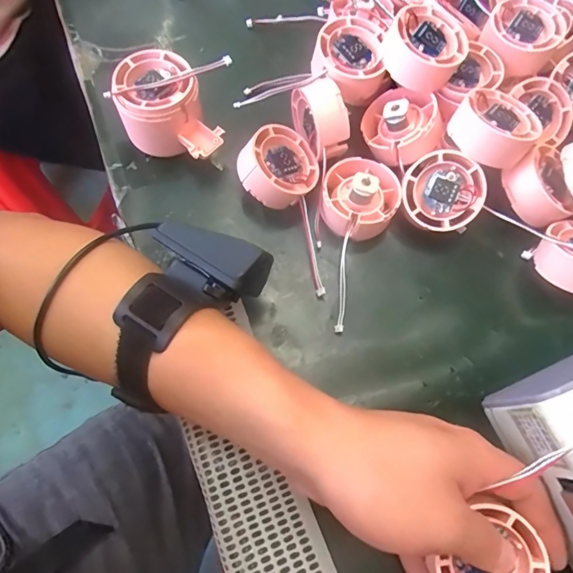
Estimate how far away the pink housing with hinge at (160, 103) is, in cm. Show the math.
Edge pixels: (117, 65), (229, 64)
Physical size ≈ 8.2 cm
Size in pixels = √((229 - 117)² + (65 - 64)²) = 112 px
Focal length ≈ 430 px
Distance = focal length × physical size / size in pixels = 430 × 8.2 / 112 = 31.5 cm
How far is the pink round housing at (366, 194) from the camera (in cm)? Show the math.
Edge pixels: (359, 157), (359, 241)
Physical size ≈ 6.0 cm
Size in pixels = 241 - 157 = 84 px
Distance = focal length × physical size / size in pixels = 430 × 6.0 / 84 = 30.7 cm
